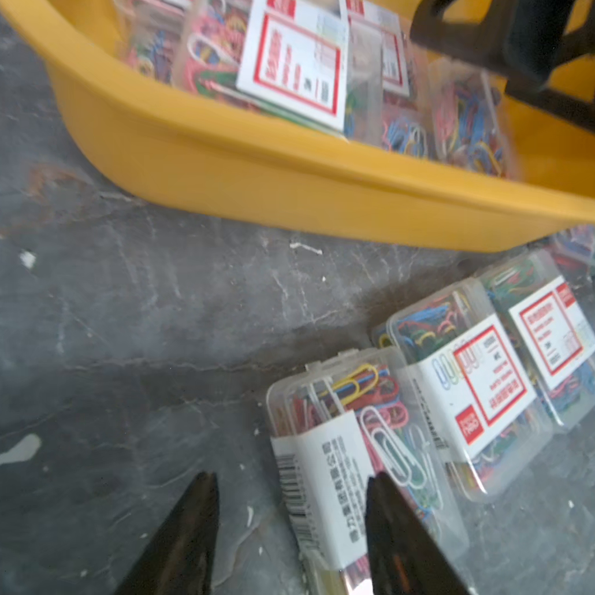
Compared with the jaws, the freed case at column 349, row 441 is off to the right.
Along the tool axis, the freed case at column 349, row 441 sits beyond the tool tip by 24 millimeters.
